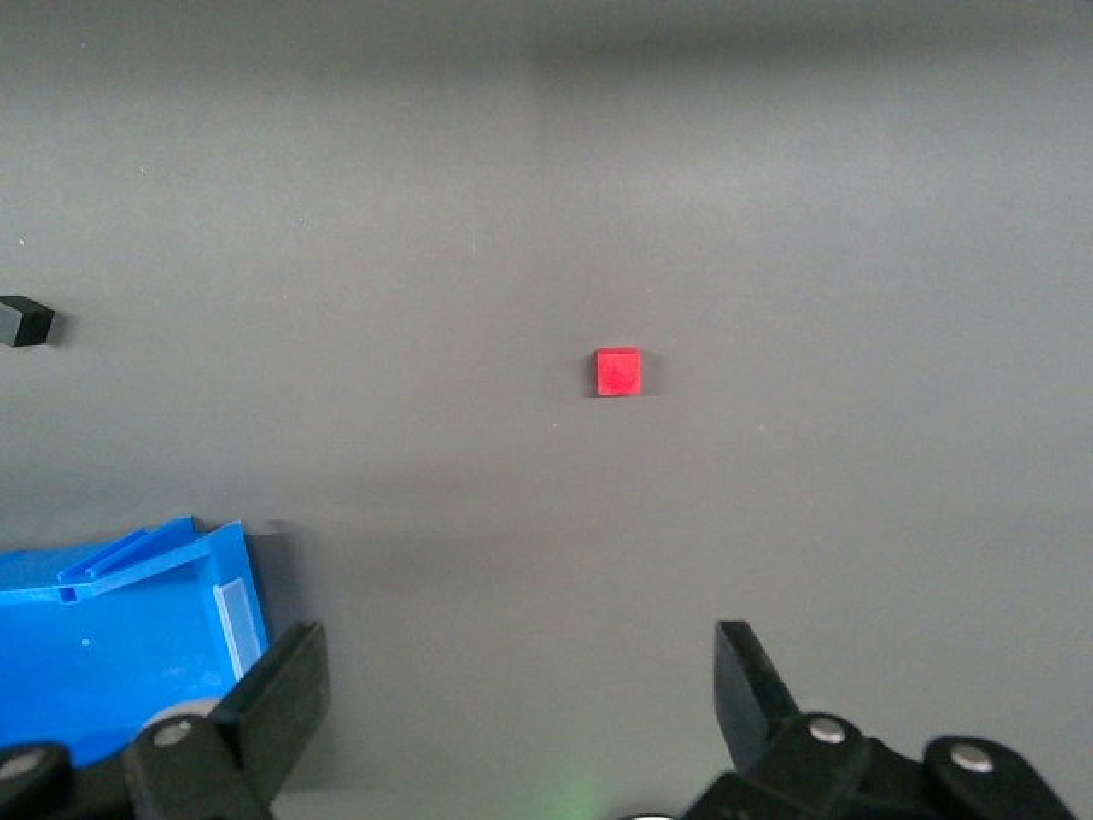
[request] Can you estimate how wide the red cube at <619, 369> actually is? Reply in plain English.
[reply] The real width of the red cube at <619, 369> is roughly 40 mm.
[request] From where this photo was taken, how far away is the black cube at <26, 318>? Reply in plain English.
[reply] The black cube at <26, 318> lies at roughly 587 mm from the camera.
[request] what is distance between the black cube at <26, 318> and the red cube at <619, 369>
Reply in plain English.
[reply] Going straight from the black cube at <26, 318> to the red cube at <619, 369> covers 532 mm.
